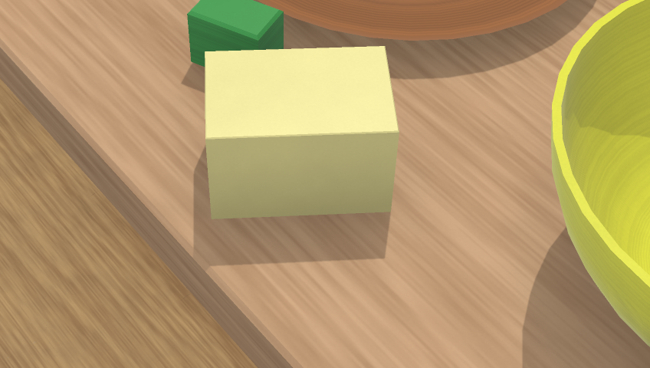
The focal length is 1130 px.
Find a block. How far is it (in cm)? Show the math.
Location: (300, 132)
Endpoints: (205, 135), (398, 127)
Apparent size = sqrt((398 - 205)^2 + (135 - 127)^2) = 193 px
Real size ≈ 6.7 cm
Distance from the camera = focal length * real size / apparent size = 1130 * 6.7 / 193 = 39.2 cm
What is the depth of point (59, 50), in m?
0.484
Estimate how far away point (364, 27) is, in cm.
47.7
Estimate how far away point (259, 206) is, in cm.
42.0
